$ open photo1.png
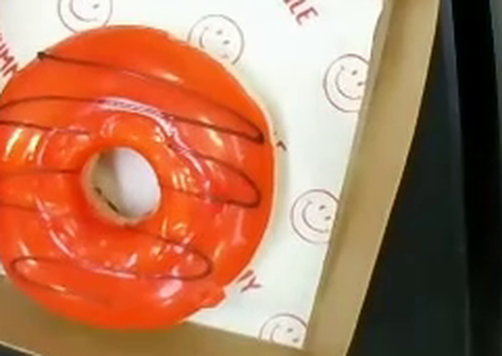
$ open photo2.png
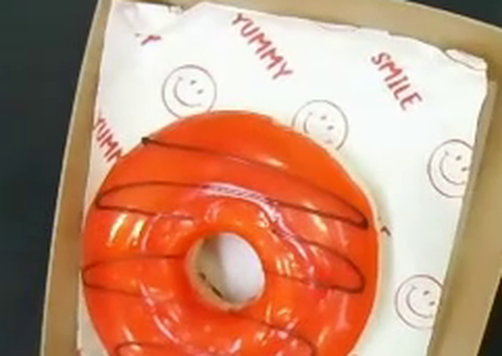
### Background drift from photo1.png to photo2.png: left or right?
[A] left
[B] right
B

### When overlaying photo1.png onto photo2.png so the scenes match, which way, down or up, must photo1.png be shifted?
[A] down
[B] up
A

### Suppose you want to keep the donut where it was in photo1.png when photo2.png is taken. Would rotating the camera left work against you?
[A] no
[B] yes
B

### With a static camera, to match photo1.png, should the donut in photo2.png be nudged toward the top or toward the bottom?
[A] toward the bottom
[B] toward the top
B

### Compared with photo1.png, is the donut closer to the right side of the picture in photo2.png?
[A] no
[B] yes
B

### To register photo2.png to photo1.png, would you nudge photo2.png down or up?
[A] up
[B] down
A

